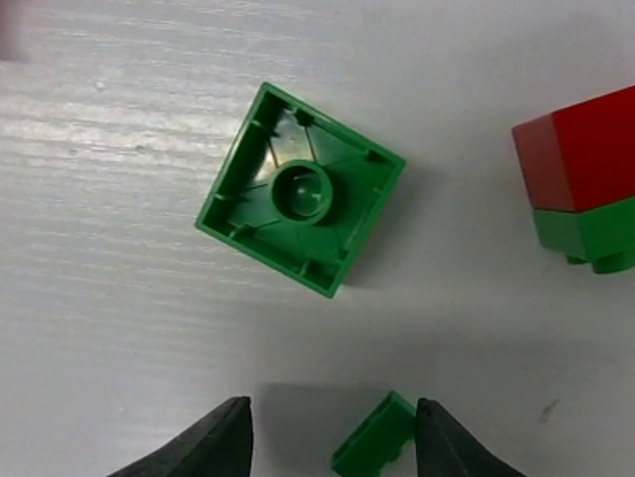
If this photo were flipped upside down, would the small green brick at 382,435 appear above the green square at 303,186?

yes

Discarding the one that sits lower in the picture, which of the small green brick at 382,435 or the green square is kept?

the green square

